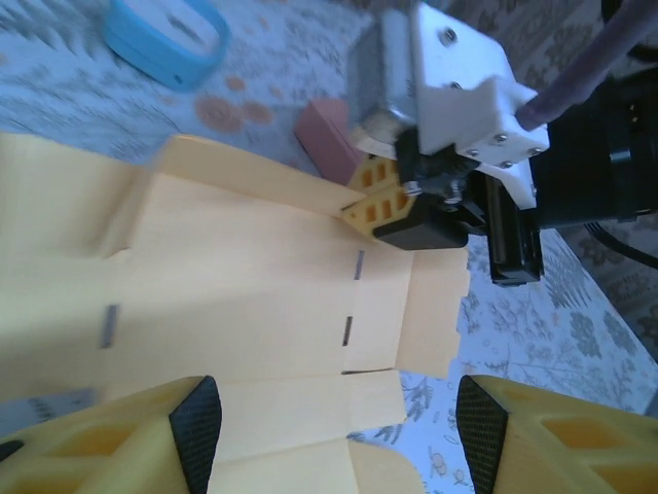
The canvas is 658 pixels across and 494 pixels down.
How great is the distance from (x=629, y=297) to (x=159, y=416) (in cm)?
71.7

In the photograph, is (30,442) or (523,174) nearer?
(30,442)

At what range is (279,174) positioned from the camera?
0.625 ft

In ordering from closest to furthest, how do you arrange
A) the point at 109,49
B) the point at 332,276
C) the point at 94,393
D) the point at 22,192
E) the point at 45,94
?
the point at 22,192 → the point at 94,393 → the point at 332,276 → the point at 45,94 → the point at 109,49

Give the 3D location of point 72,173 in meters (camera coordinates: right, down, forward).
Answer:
(-0.101, -0.029, 0.155)

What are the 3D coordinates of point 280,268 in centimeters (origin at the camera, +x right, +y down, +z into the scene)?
(-3.0, 1.2, 23.0)

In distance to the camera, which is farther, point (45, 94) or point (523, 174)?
point (45, 94)

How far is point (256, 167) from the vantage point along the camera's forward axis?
0.597 ft

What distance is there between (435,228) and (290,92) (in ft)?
1.00

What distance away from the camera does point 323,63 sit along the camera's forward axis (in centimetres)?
50.8

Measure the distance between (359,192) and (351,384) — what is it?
12.7cm

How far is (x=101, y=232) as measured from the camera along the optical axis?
0.17 m

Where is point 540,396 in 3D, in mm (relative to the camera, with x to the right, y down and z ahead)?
(38, 27, 72)

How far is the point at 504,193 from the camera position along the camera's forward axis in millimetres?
161

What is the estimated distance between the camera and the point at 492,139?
0.341 ft

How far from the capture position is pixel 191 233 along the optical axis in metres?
0.20

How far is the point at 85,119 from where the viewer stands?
0.913 feet

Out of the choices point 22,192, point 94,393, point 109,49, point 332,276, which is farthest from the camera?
point 109,49

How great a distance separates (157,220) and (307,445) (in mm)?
151

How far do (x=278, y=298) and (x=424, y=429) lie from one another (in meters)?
0.15

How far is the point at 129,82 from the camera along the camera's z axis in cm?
31.8

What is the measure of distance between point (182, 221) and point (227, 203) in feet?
0.08

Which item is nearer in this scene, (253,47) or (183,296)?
(183,296)
